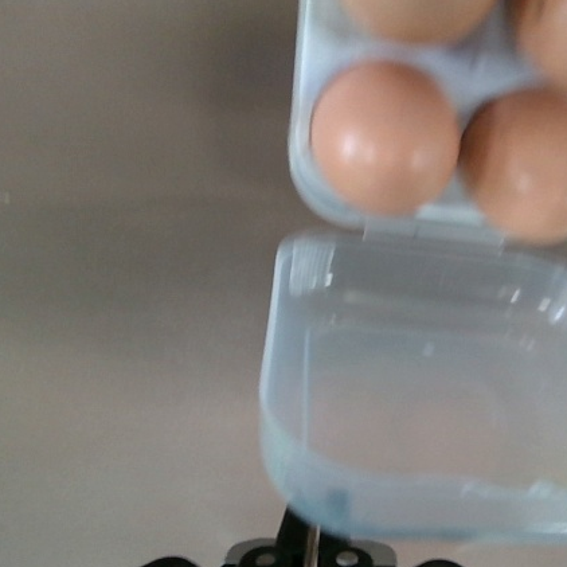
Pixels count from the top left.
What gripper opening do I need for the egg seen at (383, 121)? Around 4.2 centimetres across.
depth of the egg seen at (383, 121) Estimated at 13.8 centimetres.
